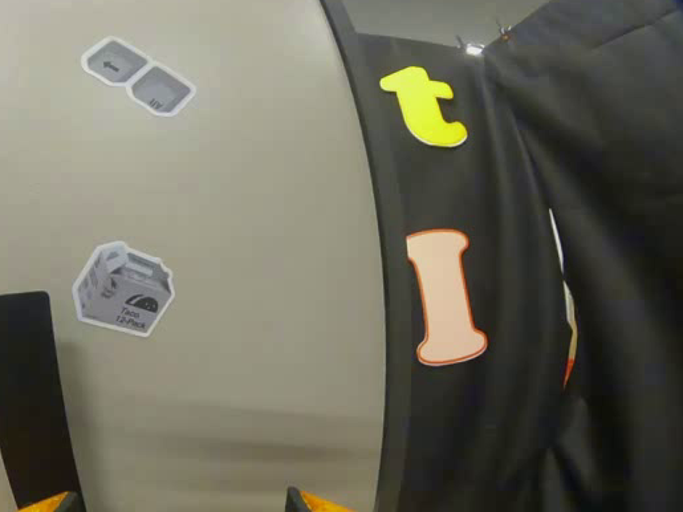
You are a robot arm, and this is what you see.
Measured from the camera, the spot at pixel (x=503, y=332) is 0.925 metres away.
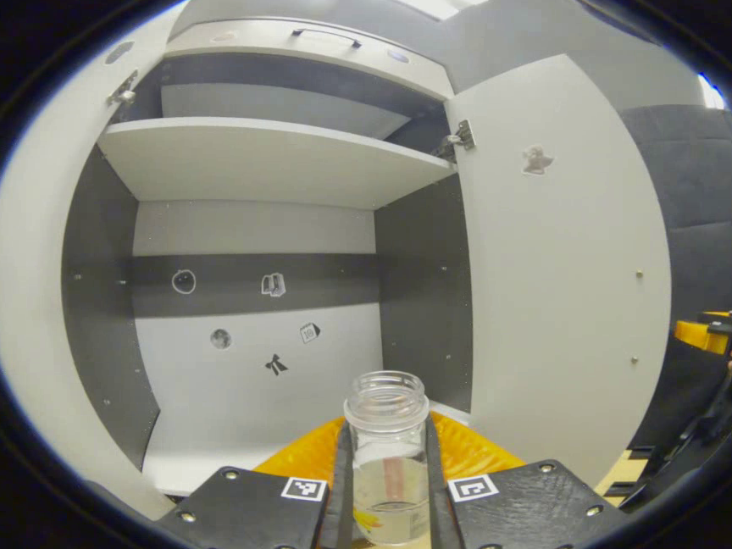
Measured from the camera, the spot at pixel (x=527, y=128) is 0.266 metres away.
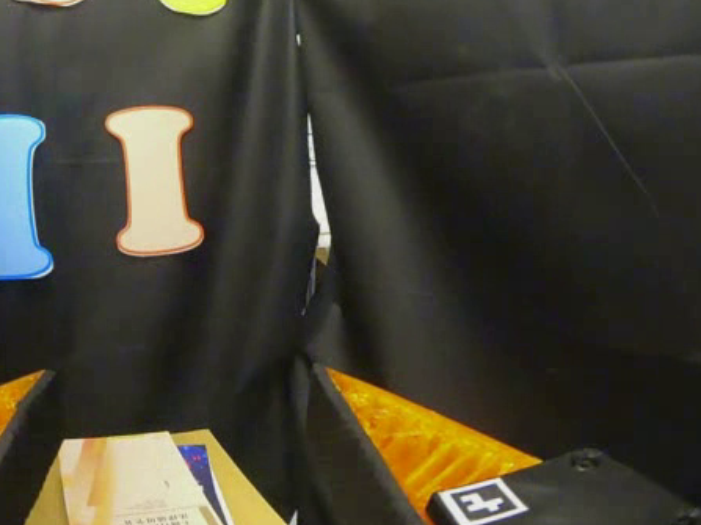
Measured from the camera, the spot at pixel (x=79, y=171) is 0.760 metres away.
